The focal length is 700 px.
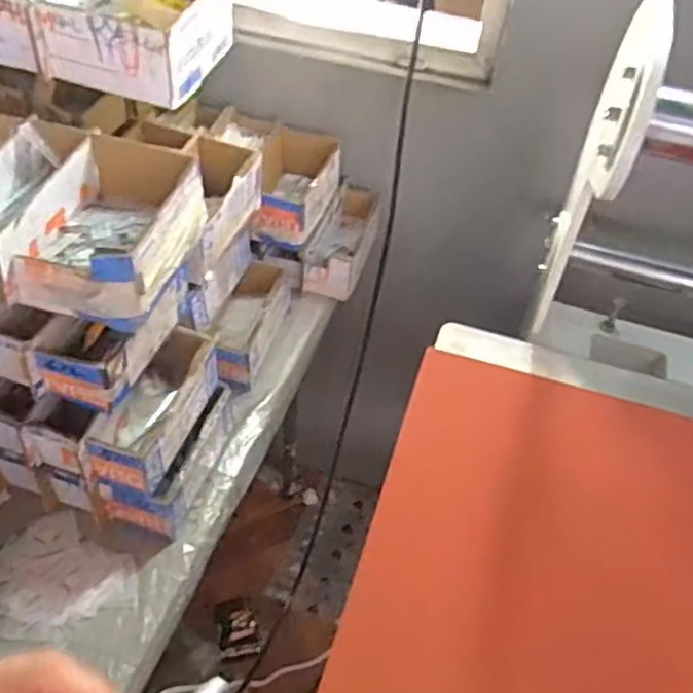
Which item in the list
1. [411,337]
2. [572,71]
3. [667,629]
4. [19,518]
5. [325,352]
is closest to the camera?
[667,629]

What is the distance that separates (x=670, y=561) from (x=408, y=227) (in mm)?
586

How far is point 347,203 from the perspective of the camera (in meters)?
1.06

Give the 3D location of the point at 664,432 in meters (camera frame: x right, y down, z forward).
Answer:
(0.312, 0.084, 0.683)

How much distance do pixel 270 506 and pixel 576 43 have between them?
1.17 metres

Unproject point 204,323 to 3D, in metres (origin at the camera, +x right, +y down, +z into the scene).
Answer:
(-0.164, -0.027, 0.802)

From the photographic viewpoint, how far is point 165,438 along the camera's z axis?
0.65 m

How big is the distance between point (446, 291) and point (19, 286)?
0.64 metres

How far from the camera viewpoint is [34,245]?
1.946 feet

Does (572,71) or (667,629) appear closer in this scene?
(667,629)

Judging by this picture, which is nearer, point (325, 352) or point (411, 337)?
point (411, 337)

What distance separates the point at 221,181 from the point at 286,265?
0.557 ft

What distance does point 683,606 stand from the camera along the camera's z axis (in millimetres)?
556

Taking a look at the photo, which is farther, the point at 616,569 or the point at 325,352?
the point at 325,352

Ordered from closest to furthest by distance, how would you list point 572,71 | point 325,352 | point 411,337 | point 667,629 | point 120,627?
point 667,629 → point 120,627 → point 572,71 → point 411,337 → point 325,352

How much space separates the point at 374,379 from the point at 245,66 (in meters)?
0.51

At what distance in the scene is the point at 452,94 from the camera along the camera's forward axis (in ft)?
2.94

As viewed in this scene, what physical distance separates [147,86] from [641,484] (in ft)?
1.92

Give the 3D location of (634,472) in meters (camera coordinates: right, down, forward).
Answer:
(0.266, 0.116, 0.643)

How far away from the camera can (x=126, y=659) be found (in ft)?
2.15

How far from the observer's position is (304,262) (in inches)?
37.15

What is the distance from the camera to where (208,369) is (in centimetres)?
72.2

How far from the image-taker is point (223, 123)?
975 millimetres
